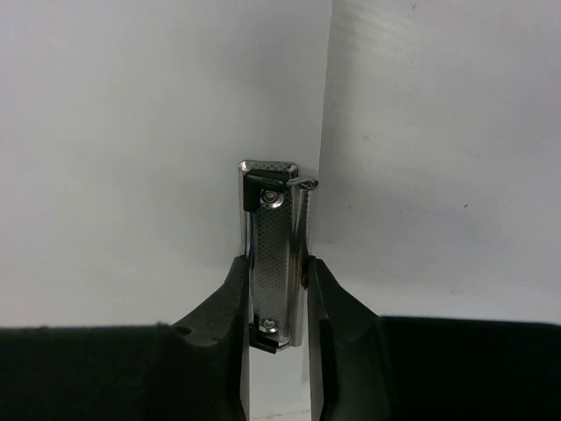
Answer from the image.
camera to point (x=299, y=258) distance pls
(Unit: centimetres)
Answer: 13.8cm
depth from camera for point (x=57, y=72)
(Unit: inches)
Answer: 4.8in
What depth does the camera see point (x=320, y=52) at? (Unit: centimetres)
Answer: 11.6cm
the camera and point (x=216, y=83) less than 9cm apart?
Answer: no
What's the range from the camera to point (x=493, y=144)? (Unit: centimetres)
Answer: 13.0cm
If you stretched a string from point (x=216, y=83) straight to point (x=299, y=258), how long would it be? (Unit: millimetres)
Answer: 73mm
